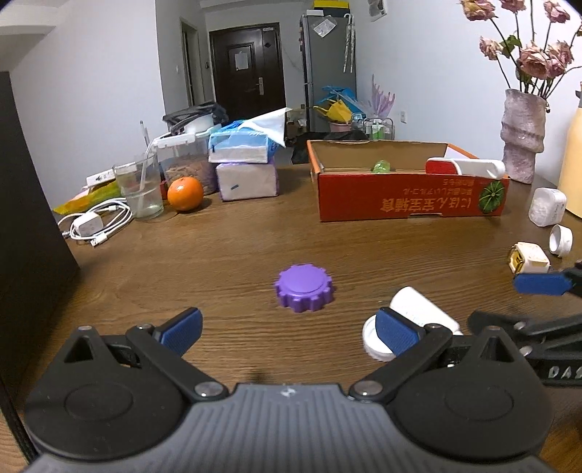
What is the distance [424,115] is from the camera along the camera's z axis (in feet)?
4.665

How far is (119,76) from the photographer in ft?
6.362

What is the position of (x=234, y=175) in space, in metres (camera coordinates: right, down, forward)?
(-0.093, -0.114, 0.443)

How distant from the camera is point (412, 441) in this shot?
0.131 ft

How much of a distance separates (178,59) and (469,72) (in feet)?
9.745

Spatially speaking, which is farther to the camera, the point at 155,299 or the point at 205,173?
the point at 205,173

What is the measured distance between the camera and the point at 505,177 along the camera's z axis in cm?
33.3

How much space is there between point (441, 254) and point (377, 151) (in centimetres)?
32.1

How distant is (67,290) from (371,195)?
1.465ft

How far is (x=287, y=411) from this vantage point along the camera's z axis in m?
0.052

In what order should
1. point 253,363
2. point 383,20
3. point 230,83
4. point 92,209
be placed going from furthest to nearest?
point 230,83 > point 383,20 > point 92,209 > point 253,363

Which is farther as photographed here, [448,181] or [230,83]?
[230,83]

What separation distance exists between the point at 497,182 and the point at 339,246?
28.6 cm

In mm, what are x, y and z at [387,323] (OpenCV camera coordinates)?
(48, 39, 123)

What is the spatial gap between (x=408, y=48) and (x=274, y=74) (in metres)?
3.213

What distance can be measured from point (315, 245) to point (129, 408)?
0.301 m

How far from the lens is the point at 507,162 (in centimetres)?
53.0

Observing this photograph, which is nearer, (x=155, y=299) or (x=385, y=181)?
(x=155, y=299)

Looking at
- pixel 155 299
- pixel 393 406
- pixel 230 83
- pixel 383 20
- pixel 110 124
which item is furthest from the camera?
pixel 230 83

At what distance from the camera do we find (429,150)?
20.88 inches

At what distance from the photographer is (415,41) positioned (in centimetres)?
124.1

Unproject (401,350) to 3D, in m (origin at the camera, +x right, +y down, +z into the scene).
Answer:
(0.050, 0.048, 0.108)

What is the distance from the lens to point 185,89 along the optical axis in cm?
283.4
